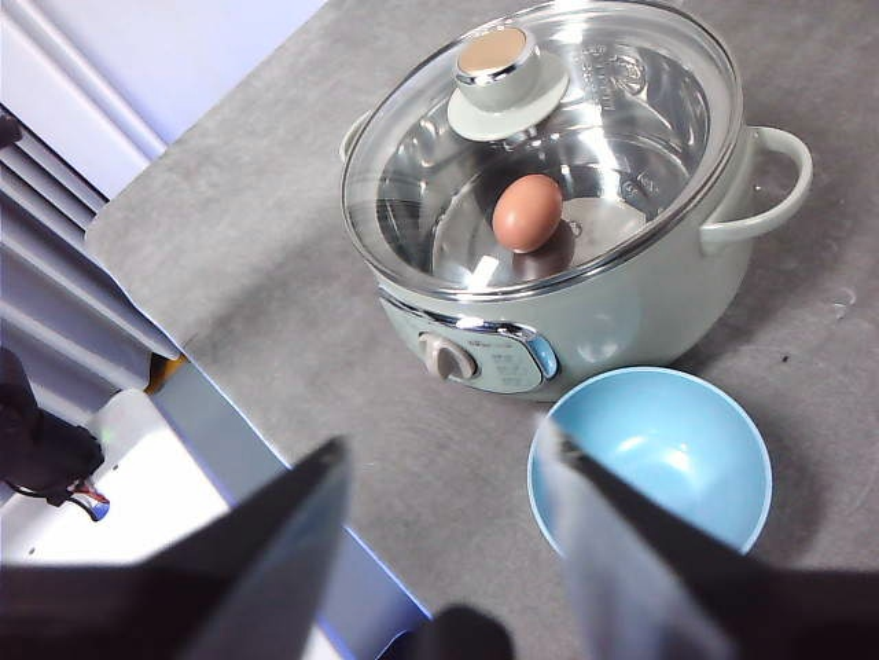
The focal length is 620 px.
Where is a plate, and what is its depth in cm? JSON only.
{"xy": [648, 459], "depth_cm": 36.8}
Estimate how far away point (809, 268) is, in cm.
40.7
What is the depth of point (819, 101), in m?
0.477
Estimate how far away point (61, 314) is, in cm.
153.8
